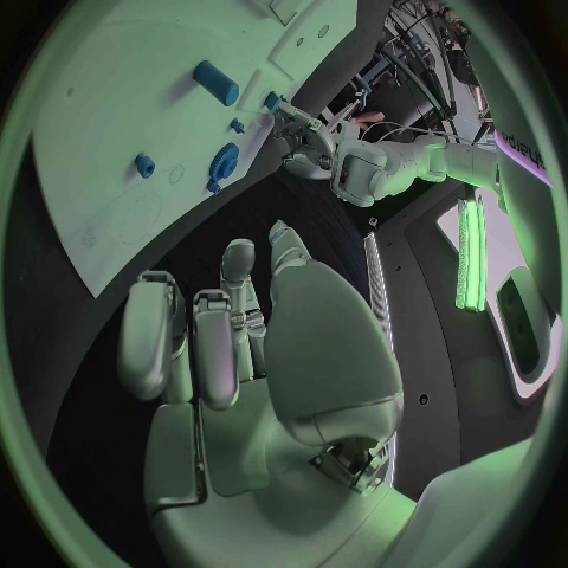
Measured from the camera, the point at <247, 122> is 20.2cm away.
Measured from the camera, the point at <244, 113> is 17.5cm away.
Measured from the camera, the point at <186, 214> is 26.5cm away.
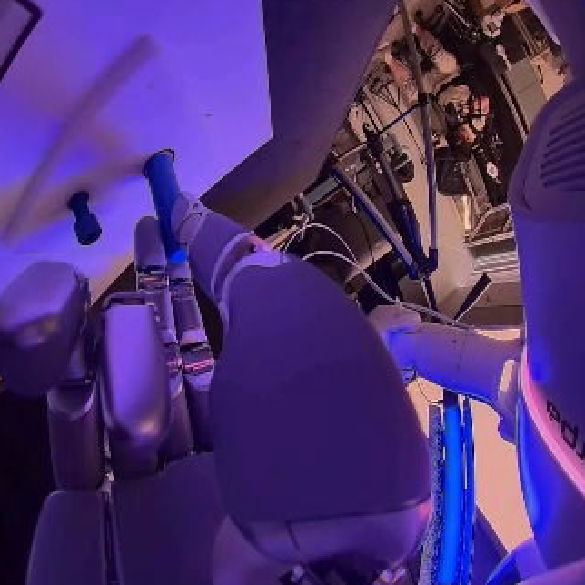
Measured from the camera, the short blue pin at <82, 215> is 8.7cm away.
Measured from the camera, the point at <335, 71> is 19.1cm away.
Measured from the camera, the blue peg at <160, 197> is 11.1cm away.
